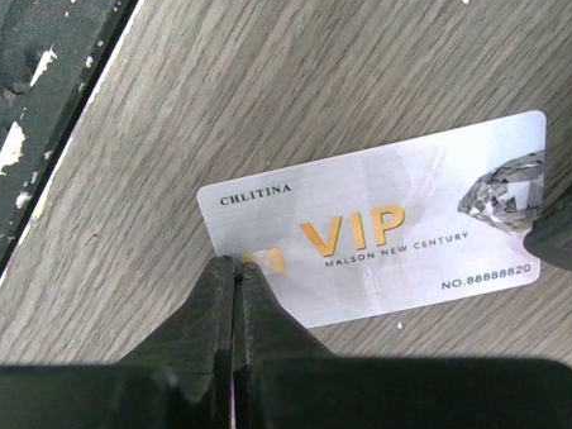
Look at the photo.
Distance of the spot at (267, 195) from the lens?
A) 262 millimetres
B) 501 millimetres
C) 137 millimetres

C

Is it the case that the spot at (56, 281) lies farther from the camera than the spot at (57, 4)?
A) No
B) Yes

B

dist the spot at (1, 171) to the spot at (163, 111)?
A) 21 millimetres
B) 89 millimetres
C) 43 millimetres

C

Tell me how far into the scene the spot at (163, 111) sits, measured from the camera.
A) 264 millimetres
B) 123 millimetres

B

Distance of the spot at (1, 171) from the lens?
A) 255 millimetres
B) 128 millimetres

B

